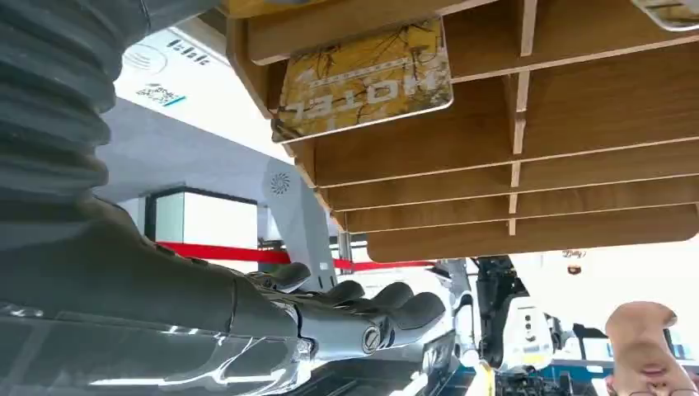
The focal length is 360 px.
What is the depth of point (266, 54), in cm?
12.8
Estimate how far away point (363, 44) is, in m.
0.117
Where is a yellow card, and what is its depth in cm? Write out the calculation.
Position in the image: (363, 78)
Endpoints: (278, 99), (448, 60)
Span in the image = sqrt((448 - 278)**2 + (99 - 60)**2) = 174 px
Physical span ~ 5.5 cm
Depth = focal length * physical span / span in the image = 360 * 5.5 / 174 = 11.4 cm
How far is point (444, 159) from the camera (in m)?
0.171
